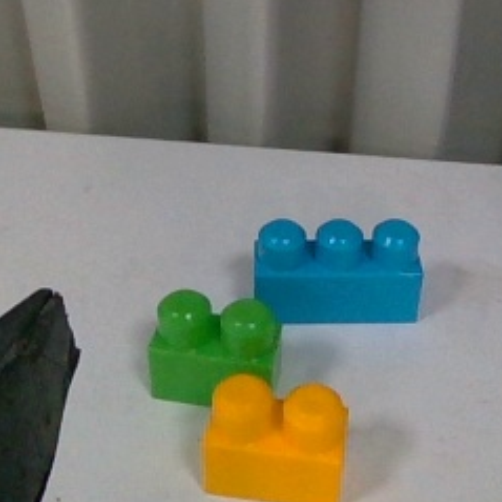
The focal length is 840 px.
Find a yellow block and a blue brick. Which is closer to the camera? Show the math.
Yellow block: at (269, 448), depth ~ 37.4 cm
Blue brick: at (335, 278), depth ~ 47.4 cm
Compare the depths: 37.4 < 47.4
Closer: yellow block
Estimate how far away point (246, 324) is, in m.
0.411
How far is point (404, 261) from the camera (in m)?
0.475
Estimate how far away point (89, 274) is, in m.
0.526
